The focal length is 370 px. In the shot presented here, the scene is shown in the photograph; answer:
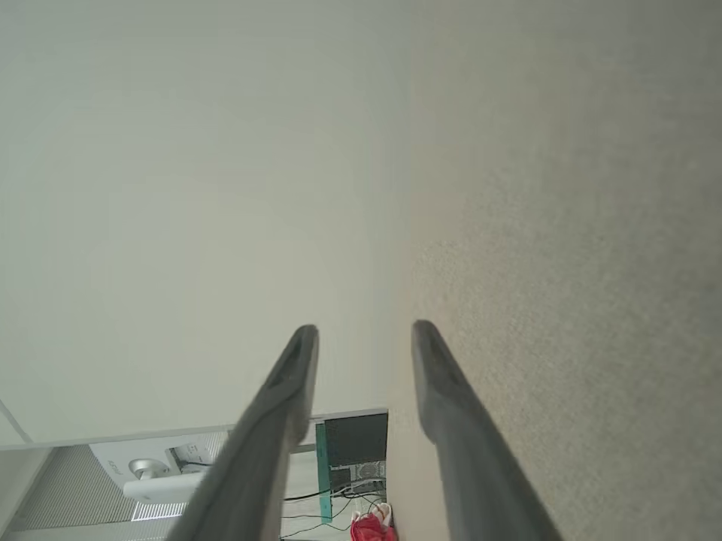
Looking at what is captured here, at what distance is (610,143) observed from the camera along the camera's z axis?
0.116 metres

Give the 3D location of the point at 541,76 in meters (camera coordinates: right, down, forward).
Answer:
(0.071, -0.076, 0.149)

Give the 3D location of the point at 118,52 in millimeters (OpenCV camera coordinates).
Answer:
(-367, -330, 574)

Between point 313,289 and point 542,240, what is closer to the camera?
point 542,240

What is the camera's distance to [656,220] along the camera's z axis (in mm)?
101

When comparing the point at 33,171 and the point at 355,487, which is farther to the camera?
the point at 355,487

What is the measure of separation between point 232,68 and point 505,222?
58.4 centimetres

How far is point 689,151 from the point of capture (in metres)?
0.091

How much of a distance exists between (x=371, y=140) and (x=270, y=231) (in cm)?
25.5

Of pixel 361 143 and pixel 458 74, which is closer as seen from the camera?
pixel 458 74

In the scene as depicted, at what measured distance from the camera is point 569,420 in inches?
5.38

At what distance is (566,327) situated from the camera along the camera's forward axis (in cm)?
13.8

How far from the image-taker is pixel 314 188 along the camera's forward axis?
705 millimetres

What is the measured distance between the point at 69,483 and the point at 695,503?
10.155 ft

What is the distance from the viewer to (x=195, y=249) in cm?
72.8

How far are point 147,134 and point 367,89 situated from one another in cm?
37.3

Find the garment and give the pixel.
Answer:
(370,527)

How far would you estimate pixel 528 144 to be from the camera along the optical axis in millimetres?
160
